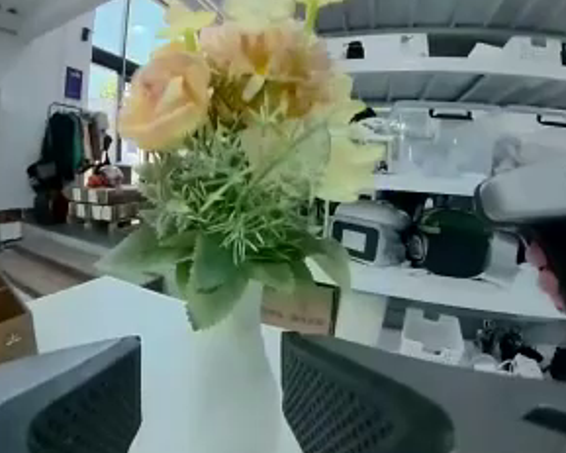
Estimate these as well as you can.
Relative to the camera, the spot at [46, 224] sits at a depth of 8.2 feet.
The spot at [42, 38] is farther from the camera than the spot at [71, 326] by 6.6 feet.
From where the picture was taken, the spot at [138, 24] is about 13.9 feet away.
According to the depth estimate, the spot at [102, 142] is 10.9 feet from the camera.
